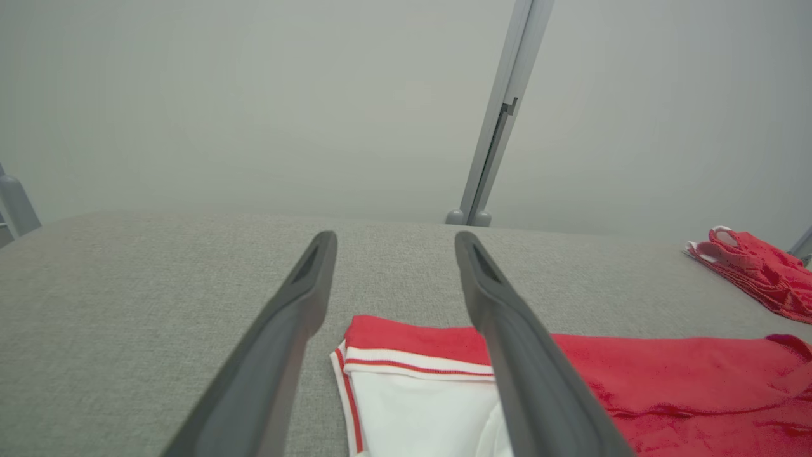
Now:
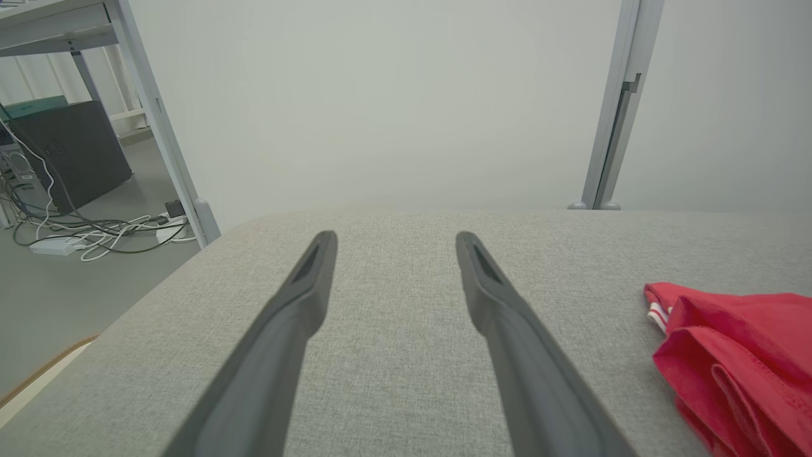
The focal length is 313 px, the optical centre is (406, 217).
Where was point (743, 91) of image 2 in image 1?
[594, 126]
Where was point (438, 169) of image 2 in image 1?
[323, 166]
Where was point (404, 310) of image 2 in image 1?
hidden
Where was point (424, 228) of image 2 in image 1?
[290, 244]
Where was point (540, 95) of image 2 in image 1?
[429, 104]
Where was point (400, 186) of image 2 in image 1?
[281, 180]
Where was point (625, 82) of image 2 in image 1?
[504, 104]
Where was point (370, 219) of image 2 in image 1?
[226, 228]
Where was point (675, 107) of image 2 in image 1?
[542, 133]
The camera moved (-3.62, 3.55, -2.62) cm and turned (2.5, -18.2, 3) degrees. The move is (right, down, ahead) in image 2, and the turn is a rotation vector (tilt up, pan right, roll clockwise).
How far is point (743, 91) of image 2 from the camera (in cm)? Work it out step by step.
Match in image 1: (594, 126)
Lens distortion: too large to triangulate
Estimated depth ≈ 54.9 cm
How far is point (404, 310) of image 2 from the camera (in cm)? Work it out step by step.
Match in image 1: hidden, so can't triangulate
Estimated depth ≈ 26.4 cm
